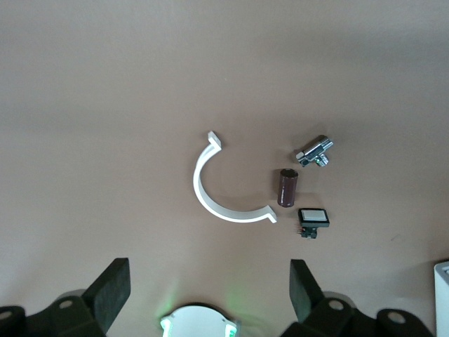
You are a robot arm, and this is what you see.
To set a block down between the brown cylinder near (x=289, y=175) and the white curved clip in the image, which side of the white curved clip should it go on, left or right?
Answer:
right
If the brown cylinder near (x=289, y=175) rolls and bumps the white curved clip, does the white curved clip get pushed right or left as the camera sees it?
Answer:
left
